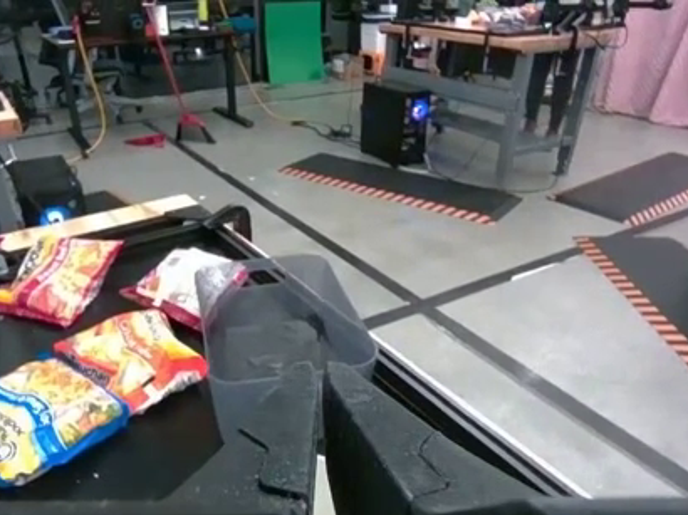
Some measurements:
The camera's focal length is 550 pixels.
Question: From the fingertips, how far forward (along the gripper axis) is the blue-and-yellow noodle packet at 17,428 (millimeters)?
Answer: around 285mm

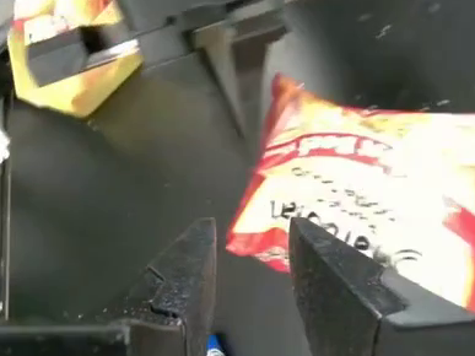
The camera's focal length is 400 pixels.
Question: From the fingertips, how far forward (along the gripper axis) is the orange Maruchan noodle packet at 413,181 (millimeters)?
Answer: around 80mm

